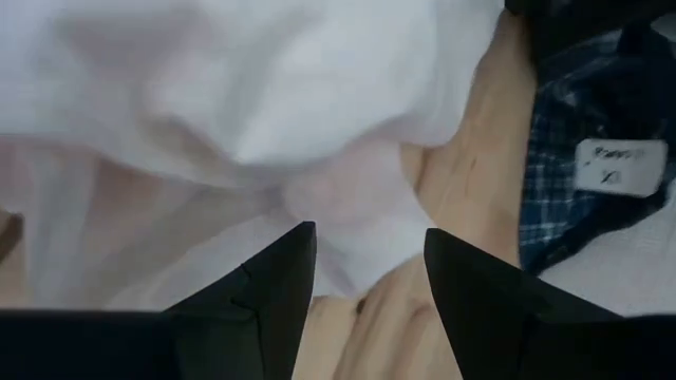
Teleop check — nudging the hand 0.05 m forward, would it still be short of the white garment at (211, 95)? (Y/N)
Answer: N
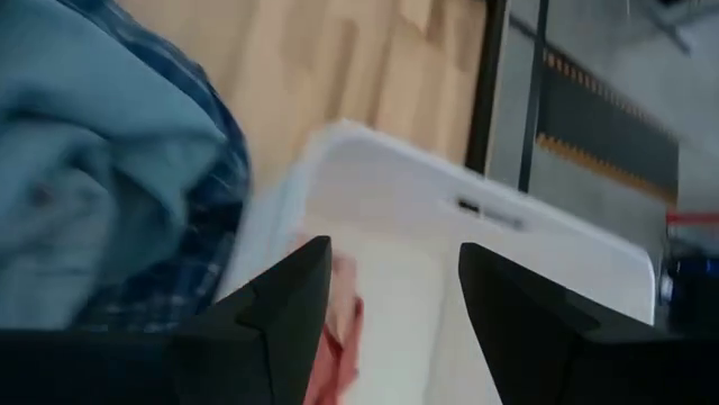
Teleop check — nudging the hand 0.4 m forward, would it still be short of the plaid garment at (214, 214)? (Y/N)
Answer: N
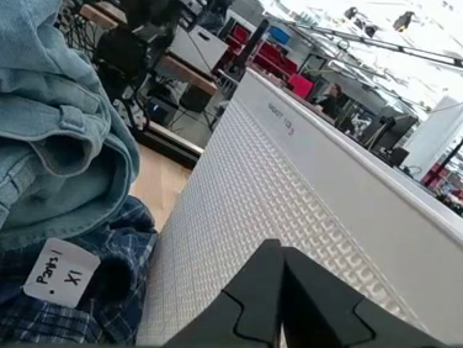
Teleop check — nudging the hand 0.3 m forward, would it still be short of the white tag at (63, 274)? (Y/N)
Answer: N
